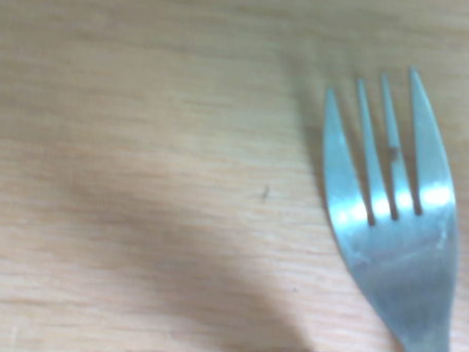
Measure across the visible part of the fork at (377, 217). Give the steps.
Real size ≈ 2.8 cm
Edge pixels: (332, 225), (455, 205)
Size in the image = √((455 − 332)² + (225 − 205)²) = 125 px
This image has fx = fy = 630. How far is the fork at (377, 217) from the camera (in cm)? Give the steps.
Distance = focal length × real size / size in the image = 630 × 2.8 / 125 = 14.1 cm
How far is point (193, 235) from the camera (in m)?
0.14
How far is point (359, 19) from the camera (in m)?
0.14
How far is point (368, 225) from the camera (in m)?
0.14
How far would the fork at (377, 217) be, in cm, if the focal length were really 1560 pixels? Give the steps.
Distance = focal length × real size / size in the image = 1560 × 2.8 / 125 = 34.9 cm
